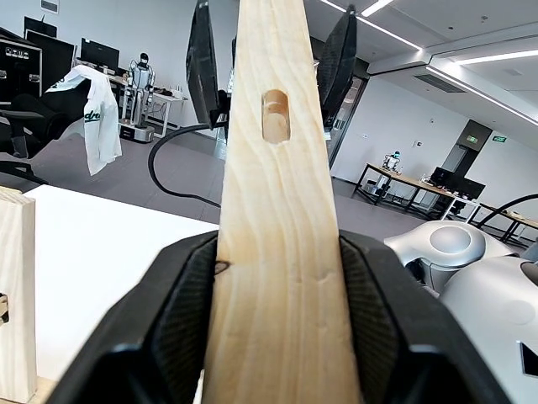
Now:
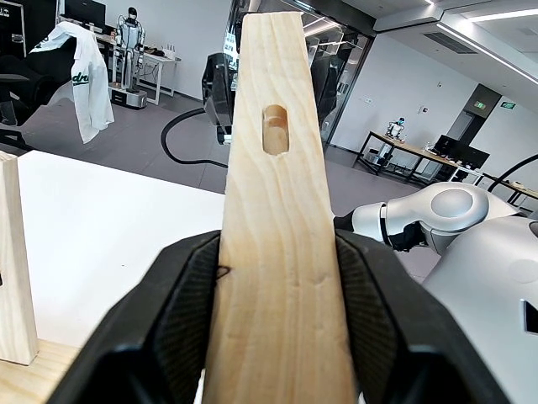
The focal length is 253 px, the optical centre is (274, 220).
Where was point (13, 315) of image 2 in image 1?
[16, 352]
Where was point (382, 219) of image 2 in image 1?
hidden
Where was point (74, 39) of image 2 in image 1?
[88, 81]
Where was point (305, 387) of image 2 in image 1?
moved
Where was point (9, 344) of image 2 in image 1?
[9, 382]
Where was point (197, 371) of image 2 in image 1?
on the gripper
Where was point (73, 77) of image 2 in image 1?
[85, 114]
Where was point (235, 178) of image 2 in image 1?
moved
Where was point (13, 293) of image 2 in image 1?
[18, 330]
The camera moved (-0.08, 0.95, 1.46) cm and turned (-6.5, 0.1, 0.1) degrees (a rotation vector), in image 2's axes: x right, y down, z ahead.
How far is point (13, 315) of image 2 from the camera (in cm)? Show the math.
Same point in image 1: (16, 352)
Lens distortion: too large to triangulate
Estimated depth ≈ 24.8 cm
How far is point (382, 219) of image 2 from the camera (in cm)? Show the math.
Same point in image 1: hidden, so can't triangulate
Estimated depth ≈ 33.8 cm
